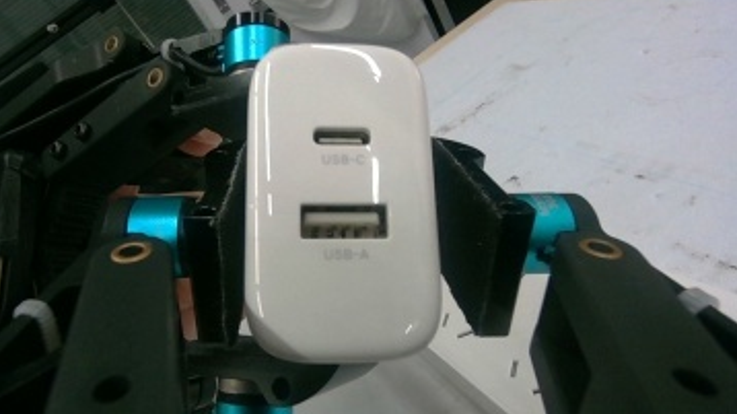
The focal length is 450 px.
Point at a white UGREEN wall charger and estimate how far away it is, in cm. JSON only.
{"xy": [373, 297], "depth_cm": 6.0}
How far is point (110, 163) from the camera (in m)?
0.120
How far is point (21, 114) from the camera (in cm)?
12.8
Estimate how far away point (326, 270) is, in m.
0.060
